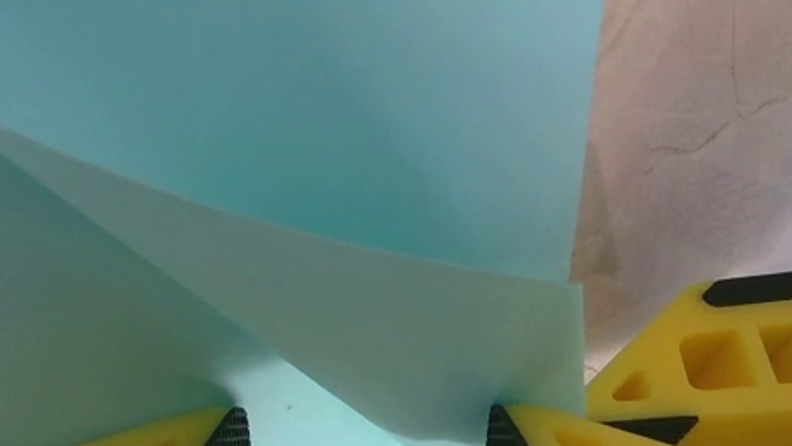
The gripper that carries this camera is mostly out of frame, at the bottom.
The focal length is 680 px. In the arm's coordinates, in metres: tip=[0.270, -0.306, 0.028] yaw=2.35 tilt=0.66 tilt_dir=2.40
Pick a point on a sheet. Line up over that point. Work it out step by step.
Sheet: pixel (246, 23)
Spot straight below the gripper: (330, 408)
Offset right in the picture ~ -0.008 m
Offset up in the picture ~ 0.056 m
Picture right, in the arm's axes = (cos(yaw), sin(yaw)) = (cos(2.35), sin(2.35)) = (-0.703, 0.711)
Picture up, in the arm's axes = (-sin(yaw), cos(yaw)) = (-0.711, -0.703)
Move = offset right * picture right + offset up * picture up = -0.008 * (-0.703, 0.711) + 0.056 * (-0.711, -0.703) = (-0.034, -0.045) m
Goal = tip + move = (0.270, -0.306) + (-0.034, -0.045) = (0.236, -0.351) m
Length of the move = sqrt((-0.034)**2 + (-0.045)**2) = 0.056 m
Lined up before moving (within 0.02 m)? 0.056 >= 0.02, so no
